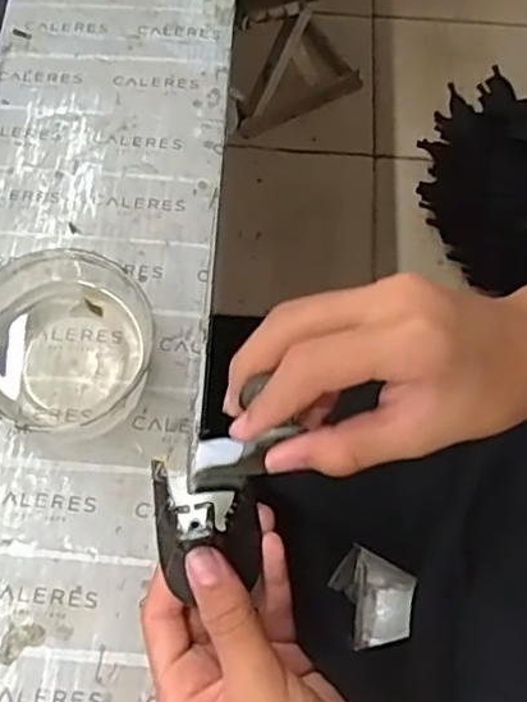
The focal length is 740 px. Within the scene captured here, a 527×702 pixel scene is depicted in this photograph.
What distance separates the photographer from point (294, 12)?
137.5 centimetres

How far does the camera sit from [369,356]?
278mm

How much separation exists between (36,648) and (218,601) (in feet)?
0.612

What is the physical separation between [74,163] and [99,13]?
0.156m

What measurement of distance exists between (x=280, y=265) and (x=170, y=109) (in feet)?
2.964

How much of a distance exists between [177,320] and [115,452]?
10.1 cm

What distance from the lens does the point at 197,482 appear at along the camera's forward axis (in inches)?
12.99

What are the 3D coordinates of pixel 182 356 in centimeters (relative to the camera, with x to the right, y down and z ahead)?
(-5.8, 0.3, 51.6)

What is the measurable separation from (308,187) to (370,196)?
0.437 ft

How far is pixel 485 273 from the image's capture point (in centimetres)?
137.2

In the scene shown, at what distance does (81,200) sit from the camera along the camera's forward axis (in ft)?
1.810

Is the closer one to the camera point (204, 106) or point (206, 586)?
point (206, 586)

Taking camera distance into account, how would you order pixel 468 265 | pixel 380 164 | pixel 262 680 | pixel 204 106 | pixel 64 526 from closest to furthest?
pixel 262 680 < pixel 64 526 < pixel 204 106 < pixel 468 265 < pixel 380 164

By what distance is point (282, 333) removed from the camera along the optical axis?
11.82 inches

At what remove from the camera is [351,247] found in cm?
152.1

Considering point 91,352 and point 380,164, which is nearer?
point 91,352

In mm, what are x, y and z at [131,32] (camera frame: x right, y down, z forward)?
(-113, -272, 610)

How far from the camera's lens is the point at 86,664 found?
44.5cm

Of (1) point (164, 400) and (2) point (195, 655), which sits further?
(1) point (164, 400)

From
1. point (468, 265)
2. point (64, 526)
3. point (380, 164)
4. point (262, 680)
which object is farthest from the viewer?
point (380, 164)

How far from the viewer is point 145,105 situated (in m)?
0.585

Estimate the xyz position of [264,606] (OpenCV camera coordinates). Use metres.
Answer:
(0.000, 0.118, 0.352)

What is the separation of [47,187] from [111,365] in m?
0.160
